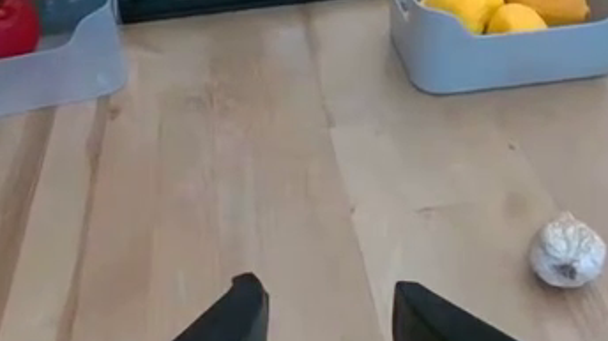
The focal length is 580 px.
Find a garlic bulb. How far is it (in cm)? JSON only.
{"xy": [568, 248], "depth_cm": 32.8}
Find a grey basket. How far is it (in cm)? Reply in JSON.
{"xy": [458, 60], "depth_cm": 45.6}
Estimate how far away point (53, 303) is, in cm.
36.9
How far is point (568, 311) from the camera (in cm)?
33.8
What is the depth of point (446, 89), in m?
0.48
